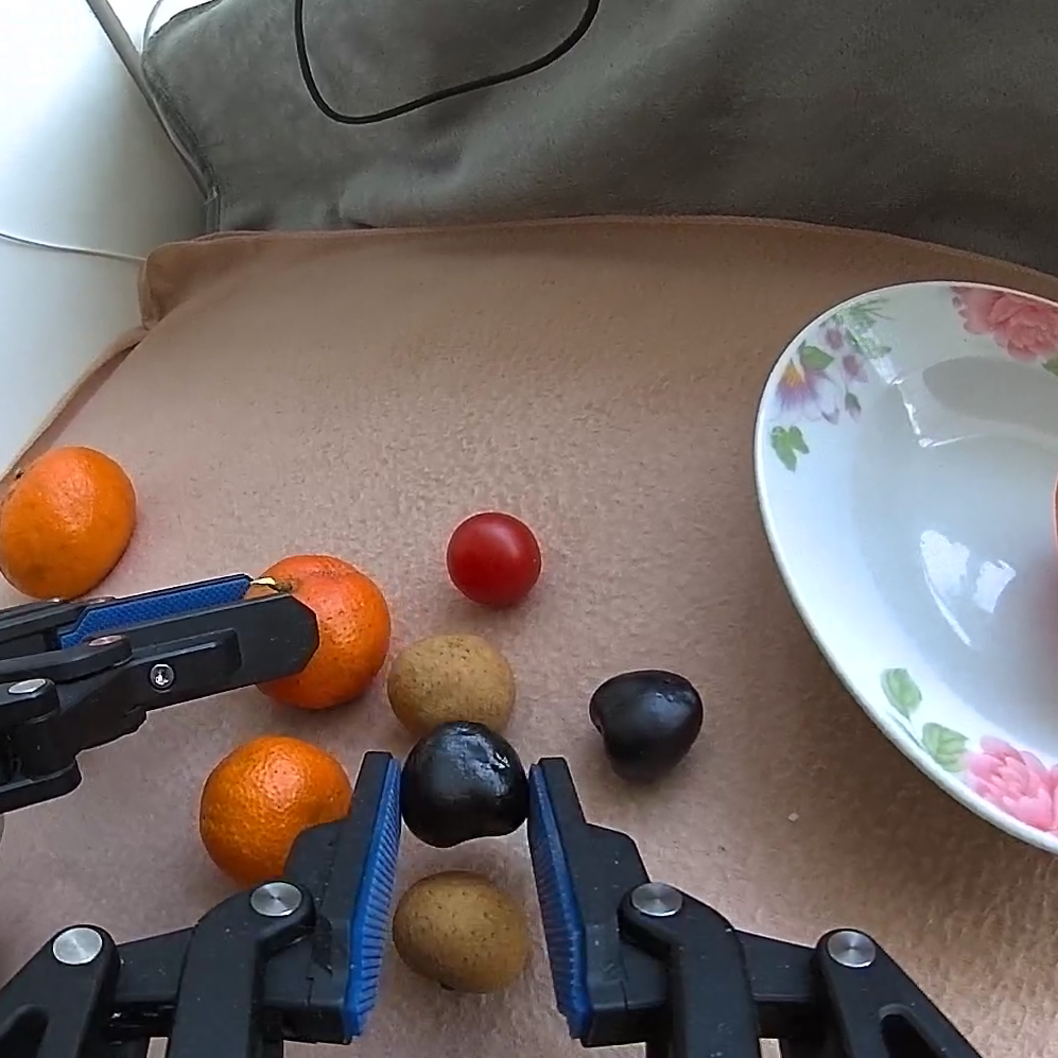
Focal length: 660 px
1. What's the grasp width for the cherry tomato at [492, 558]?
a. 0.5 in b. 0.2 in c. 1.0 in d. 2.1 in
c
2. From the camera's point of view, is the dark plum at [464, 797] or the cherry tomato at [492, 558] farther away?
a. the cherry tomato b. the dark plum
a
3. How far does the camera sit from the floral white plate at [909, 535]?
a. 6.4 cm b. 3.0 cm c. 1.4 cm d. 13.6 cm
d
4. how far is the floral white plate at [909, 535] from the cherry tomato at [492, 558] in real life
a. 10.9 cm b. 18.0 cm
a
